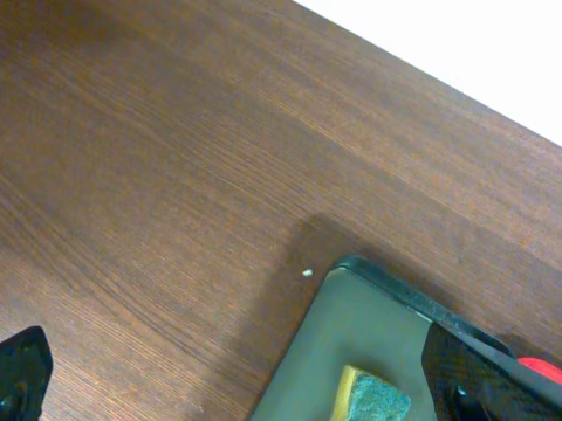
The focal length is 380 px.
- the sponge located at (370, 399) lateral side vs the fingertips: Right.
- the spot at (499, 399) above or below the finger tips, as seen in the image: Below.
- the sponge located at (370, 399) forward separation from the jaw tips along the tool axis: 0.148 m.
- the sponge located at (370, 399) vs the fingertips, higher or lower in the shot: Lower.
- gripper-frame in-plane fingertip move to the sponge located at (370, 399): 0.112 m to the right and 0.214 m down.
